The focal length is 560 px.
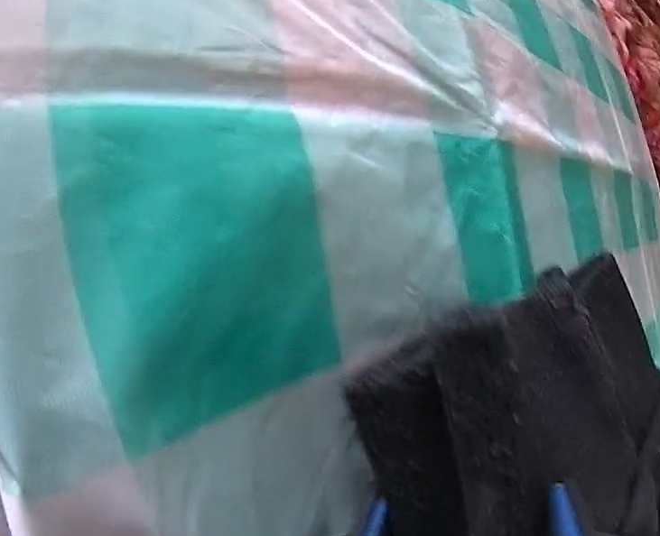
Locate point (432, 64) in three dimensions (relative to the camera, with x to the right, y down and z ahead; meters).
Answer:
(0.031, -0.069, 0.176)

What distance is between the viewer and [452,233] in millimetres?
163

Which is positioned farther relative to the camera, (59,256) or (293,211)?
(293,211)

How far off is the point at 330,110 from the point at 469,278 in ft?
0.225

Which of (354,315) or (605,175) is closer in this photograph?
(354,315)

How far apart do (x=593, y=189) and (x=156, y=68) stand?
10.59 inches

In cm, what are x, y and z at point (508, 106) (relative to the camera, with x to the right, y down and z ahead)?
(7.0, -6.9, 21.6)

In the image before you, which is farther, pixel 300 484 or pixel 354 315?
pixel 354 315

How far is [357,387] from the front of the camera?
0.387 ft

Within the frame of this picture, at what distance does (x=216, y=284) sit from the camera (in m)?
0.099

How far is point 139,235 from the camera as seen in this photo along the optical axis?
0.295ft

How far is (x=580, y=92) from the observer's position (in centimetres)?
32.1

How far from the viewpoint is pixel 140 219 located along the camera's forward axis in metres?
0.090

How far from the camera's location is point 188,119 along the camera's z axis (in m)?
0.101

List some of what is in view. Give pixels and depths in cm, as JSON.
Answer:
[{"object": "pants", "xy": [502, 417], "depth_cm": 11.5}]

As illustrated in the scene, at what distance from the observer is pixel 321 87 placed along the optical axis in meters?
0.132

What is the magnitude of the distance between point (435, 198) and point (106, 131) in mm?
99

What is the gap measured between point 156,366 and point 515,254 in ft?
0.464
